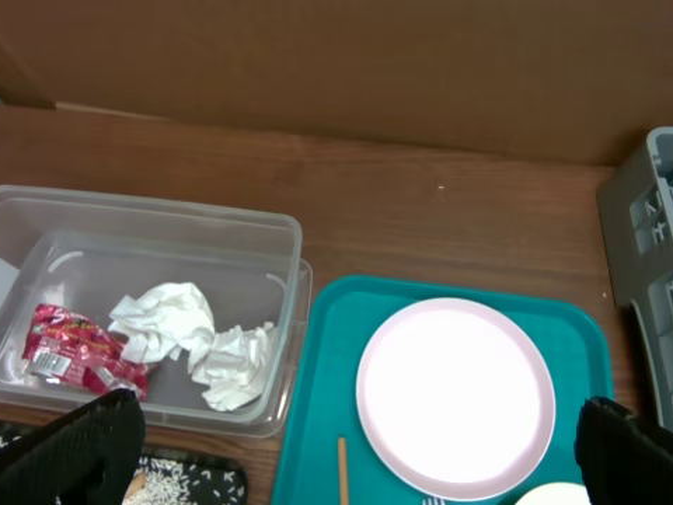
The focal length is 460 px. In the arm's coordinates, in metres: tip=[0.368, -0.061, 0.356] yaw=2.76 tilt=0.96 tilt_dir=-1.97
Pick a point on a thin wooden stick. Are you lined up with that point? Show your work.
Thin wooden stick: at (342, 442)
Going straight down, the gripper lands at: (348, 484)
Error right in the picture ~ -0.005 m
Error up in the picture ~ 0.035 m
Picture right, in the arm's axes = (cos(yaw), sin(yaw)) = (cos(2.76), sin(2.76)) = (-0.928, 0.372)
Picture up, in the arm's axes = (-sin(yaw), cos(yaw)) = (-0.372, -0.928)
Move = error right * picture right + error up * picture up = -0.005 * (-0.928, 0.372) + 0.035 * (-0.372, -0.928) = (-0.008, -0.034) m
Target = tip + move = (0.368, -0.061) + (-0.008, -0.034) = (0.360, -0.095) m
Distance to move = sqrt((-0.008)**2 + (-0.034)**2) = 0.035 m
Lined up (within 0.02 m)? 0.035 >= 0.02, so no
